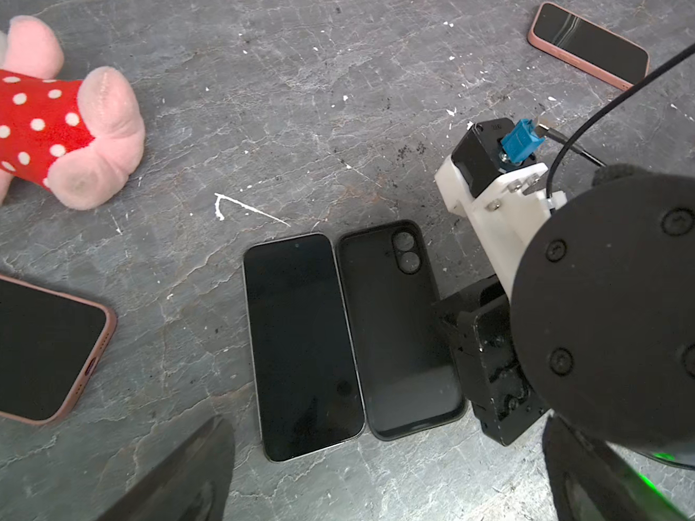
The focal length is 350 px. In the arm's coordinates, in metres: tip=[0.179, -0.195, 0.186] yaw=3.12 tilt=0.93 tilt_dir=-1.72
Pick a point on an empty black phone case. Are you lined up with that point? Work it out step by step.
Empty black phone case: pixel (398, 332)
Going straight down, the gripper lands at: (351, 430)
Error right in the picture ~ 0.034 m
Error up in the picture ~ 0.065 m
Picture right, in the arm's axes = (cos(yaw), sin(yaw)) = (cos(3.12), sin(3.12)) = (-1.000, 0.022)
Picture up, in the arm's axes = (-sin(yaw), cos(yaw)) = (-0.022, -1.000)
Move = error right * picture right + error up * picture up = 0.034 * (-1.000, 0.022) + 0.065 * (-0.022, -1.000) = (-0.035, -0.064) m
Target = tip + move = (0.179, -0.195) + (-0.035, -0.064) = (0.144, -0.259) m
Length of the move = sqrt((-0.035)**2 + (-0.064)**2) = 0.073 m
Lined up (within 0.02 m)? 0.073 >= 0.02, so no
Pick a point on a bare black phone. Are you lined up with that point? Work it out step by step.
Bare black phone: pixel (303, 344)
Going straight down, the gripper lands at: (351, 430)
Error right in the picture ~ -0.038 m
Error up in the picture ~ 0.054 m
Picture right, in the arm's axes = (cos(yaw), sin(yaw)) = (cos(3.12), sin(3.12)) = (-1.000, 0.022)
Picture up, in the arm's axes = (-sin(yaw), cos(yaw)) = (-0.022, -1.000)
Move = error right * picture right + error up * picture up = -0.038 * (-1.000, 0.022) + 0.054 * (-0.022, -1.000) = (0.037, -0.055) m
Target = tip + move = (0.179, -0.195) + (0.037, -0.055) = (0.216, -0.250) m
Length of the move = sqrt(0.037**2 + (-0.055)**2) = 0.066 m
Lined up (within 0.02 m)? 0.066 >= 0.02, so no
